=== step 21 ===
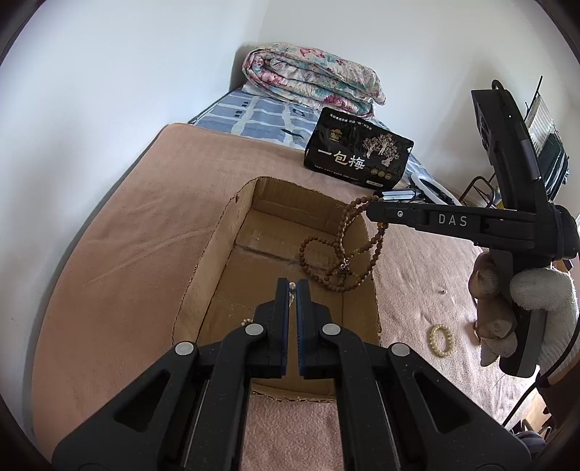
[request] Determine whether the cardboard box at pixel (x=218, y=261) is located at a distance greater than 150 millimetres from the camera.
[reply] yes
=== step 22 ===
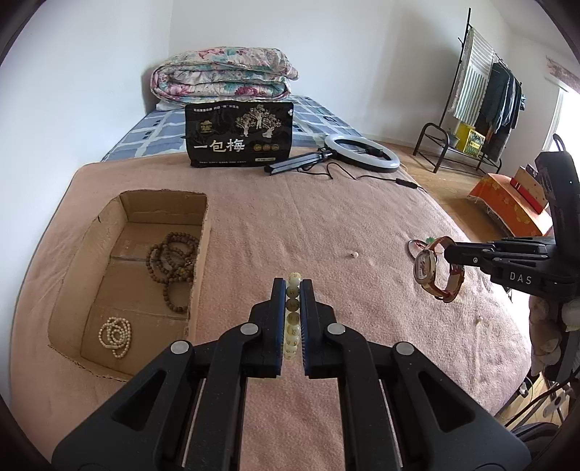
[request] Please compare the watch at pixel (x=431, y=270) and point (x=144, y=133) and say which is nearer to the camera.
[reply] The watch at pixel (x=431, y=270) is closer to the camera.
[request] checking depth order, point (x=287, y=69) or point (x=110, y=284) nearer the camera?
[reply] Point (x=110, y=284) is closer.
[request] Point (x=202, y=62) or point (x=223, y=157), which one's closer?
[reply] Point (x=223, y=157) is closer.
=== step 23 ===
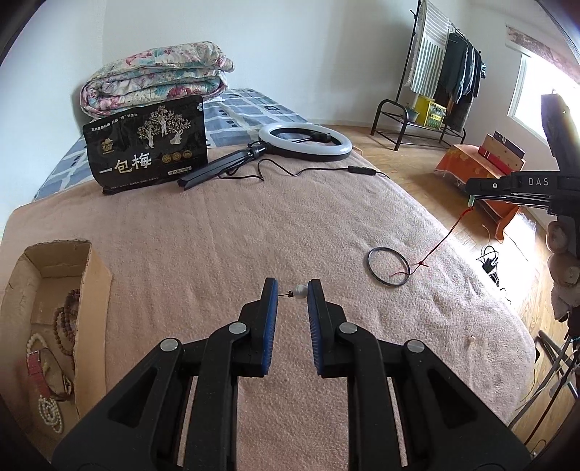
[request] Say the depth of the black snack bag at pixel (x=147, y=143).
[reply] The depth is 315 millimetres.
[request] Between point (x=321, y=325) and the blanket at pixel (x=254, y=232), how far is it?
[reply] approx 238 millimetres
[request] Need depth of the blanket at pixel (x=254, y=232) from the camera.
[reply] The depth is 310 millimetres.
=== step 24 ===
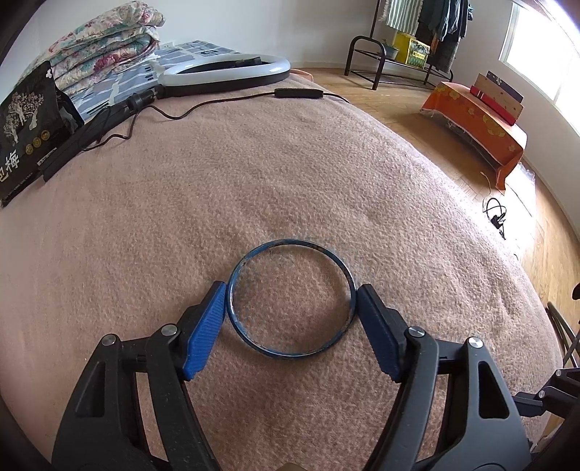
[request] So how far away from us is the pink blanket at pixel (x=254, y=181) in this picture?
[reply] It's 167 millimetres away.
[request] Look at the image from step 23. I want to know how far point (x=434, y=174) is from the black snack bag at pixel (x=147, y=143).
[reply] Approximately 1789 millimetres.
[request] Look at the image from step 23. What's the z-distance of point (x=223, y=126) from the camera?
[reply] Roughly 659 millimetres.
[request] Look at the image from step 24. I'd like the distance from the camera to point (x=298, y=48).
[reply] That's 1305 millimetres.
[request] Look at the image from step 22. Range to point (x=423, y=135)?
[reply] 1685 millimetres or so.
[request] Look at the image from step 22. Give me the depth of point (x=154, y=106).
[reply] Estimated at 968 millimetres.
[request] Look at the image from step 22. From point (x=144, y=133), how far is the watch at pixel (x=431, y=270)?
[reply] Close to 933 millimetres.
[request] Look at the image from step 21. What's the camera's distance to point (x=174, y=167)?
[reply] Maybe 365 millimetres.
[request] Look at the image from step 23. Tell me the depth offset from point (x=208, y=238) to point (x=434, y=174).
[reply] It's 1147 millimetres farther away.
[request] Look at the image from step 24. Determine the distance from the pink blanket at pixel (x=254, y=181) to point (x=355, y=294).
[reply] Roughly 108 millimetres in a straight line.
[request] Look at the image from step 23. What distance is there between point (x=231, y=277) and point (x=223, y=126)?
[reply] Around 585 millimetres, point to point.
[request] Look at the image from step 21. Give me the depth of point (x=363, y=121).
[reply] About 421 millimetres from the camera.
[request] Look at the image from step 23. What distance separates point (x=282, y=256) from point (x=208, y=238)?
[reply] That's roughly 104 millimetres.
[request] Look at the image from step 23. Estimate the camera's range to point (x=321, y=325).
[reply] About 83 millimetres.
